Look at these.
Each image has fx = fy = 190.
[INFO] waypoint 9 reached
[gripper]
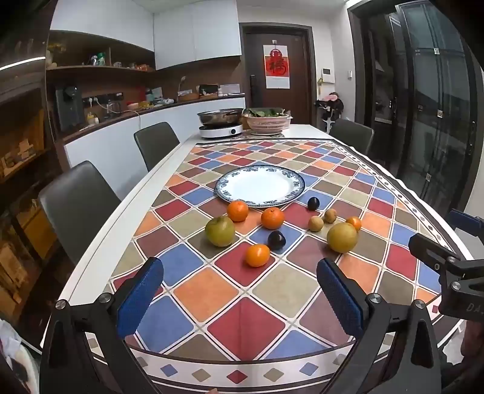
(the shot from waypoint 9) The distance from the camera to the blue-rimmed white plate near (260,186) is 17.8 inches.
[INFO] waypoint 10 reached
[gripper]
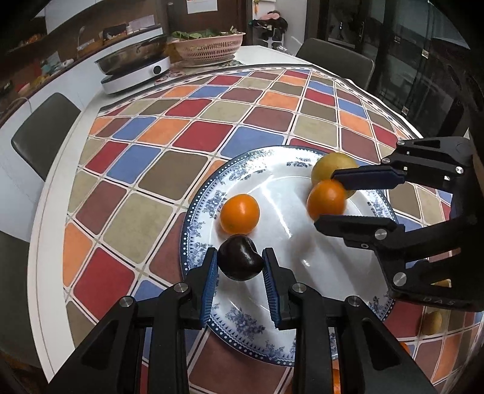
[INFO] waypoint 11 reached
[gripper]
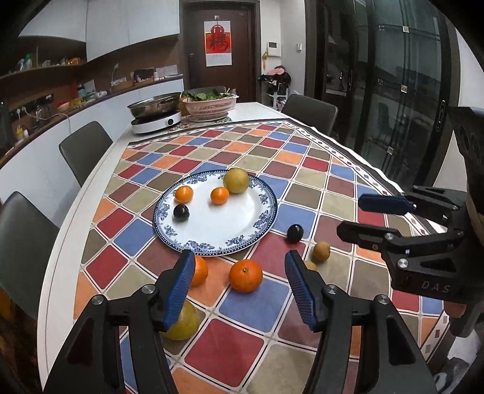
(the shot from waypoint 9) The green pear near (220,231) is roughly 1.8 inches across.
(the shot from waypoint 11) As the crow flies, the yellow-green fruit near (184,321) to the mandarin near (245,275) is 3.3 inches.
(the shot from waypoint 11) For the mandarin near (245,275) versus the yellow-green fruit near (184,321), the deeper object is the mandarin.
